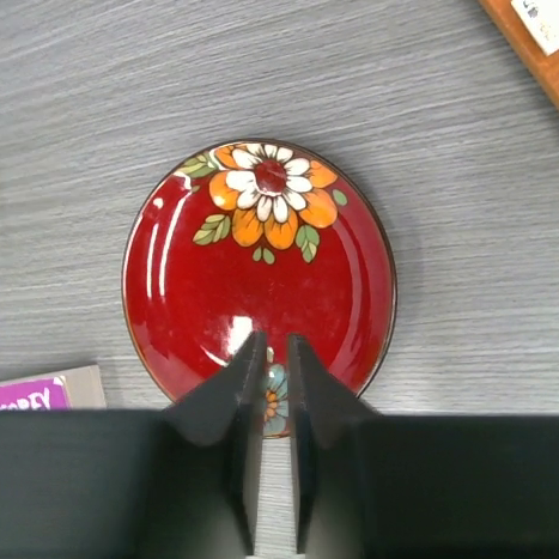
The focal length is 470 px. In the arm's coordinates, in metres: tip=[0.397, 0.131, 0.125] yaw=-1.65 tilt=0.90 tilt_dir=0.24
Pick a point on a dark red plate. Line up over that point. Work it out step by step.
Dark red plate: pixel (255, 238)
Spot straight below the gripper: (344, 317)
Gap right in the picture ≈ -0.049 m
Gap up in the picture ≈ 0.040 m
Picture right, in the arm's axes = (cos(yaw), sin(yaw)) = (cos(-1.65), sin(-1.65)) = (-0.079, -0.997)
Picture up, in the arm's axes = (-sin(yaw), cos(yaw)) = (0.997, -0.079)
Move = gap right * picture right + gap up * picture up = -0.049 * (-0.079, -0.997) + 0.040 * (0.997, -0.079) = (0.044, 0.046) m
Goal = tip + move = (0.397, 0.131) + (0.044, 0.046) = (0.441, 0.177) m
Length of the move = sqrt(0.044^2 + 0.046^2) = 0.064 m
Lined up before the move (within 0.02 m)? 0.064 >= 0.02, so no
